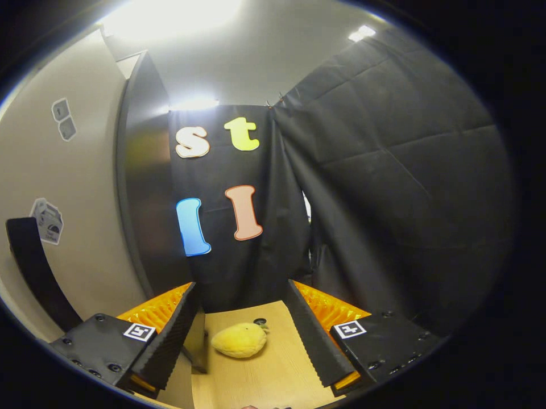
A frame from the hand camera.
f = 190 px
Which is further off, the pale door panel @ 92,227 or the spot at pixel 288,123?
The spot at pixel 288,123
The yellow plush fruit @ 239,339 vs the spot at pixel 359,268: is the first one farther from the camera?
No
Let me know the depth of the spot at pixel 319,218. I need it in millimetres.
Approx. 882 mm
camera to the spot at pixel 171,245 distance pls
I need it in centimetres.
Approx. 40.5 cm
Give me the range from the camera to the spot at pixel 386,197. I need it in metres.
Approx. 0.535 m
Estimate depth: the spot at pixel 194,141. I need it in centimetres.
Approx. 87.3 cm
